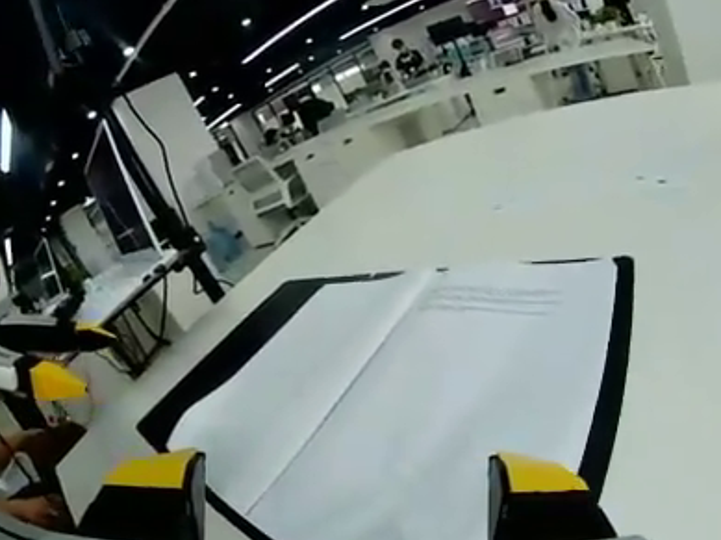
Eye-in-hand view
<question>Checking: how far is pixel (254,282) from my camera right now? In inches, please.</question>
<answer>27.1 in.</answer>
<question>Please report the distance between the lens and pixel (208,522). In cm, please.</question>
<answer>23.7 cm.</answer>
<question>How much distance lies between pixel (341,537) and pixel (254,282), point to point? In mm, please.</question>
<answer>551 mm.</answer>
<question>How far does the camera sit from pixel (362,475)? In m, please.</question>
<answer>0.220 m.</answer>
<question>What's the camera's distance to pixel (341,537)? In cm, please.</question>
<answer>18.4 cm.</answer>
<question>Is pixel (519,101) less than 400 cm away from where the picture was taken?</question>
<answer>Yep.</answer>
